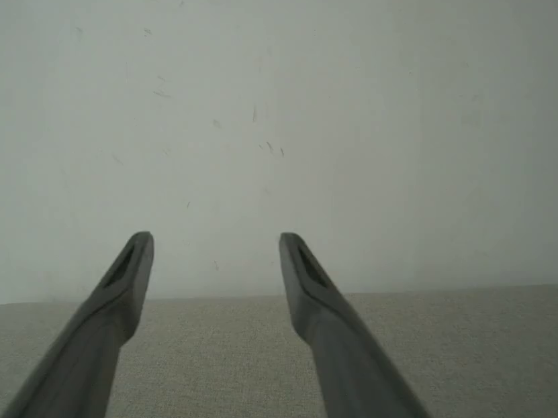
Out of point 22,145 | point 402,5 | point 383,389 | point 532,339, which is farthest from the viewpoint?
point 22,145

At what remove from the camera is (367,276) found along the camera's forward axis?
60.0cm

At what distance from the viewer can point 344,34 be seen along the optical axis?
0.47m

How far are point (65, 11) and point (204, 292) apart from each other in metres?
0.55

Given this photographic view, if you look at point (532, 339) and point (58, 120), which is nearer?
point (532, 339)

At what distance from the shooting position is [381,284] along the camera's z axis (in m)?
0.60

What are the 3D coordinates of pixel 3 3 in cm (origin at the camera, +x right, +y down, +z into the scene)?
(-47.0, -35.7, 47.5)

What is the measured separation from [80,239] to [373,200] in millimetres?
562

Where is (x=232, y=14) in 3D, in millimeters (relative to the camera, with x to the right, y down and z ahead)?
(-67, -284, 467)

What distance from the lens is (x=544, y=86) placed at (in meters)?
0.48

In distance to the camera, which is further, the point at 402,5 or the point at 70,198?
the point at 70,198

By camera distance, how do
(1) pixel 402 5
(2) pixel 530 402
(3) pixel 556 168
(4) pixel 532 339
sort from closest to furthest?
(2) pixel 530 402, (4) pixel 532 339, (1) pixel 402 5, (3) pixel 556 168

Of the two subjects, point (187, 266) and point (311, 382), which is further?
point (187, 266)

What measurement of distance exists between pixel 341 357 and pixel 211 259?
563 mm

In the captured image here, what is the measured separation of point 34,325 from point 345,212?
0.52m

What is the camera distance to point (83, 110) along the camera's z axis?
1.741 feet

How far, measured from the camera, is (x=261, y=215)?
57.5 centimetres

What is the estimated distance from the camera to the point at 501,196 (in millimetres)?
536

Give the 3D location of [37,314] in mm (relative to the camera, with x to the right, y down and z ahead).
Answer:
(-402, 179, 495)

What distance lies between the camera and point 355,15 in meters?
0.46

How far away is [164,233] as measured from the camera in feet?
1.98

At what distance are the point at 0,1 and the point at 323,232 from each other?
2.249 ft

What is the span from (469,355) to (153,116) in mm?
520
